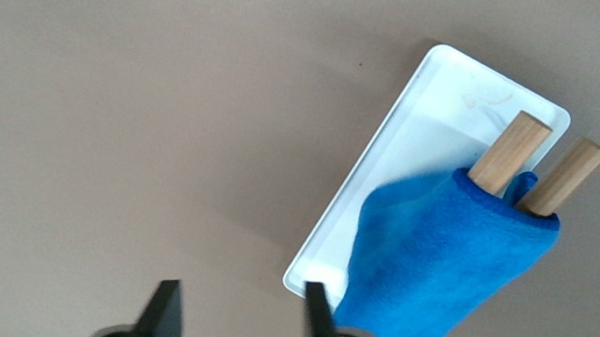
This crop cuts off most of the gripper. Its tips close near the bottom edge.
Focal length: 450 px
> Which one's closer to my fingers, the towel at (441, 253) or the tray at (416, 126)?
The towel.
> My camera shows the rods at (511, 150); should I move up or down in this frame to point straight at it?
Up.
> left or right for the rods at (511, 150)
Right.
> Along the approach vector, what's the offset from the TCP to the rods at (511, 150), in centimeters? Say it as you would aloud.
Four centimetres.
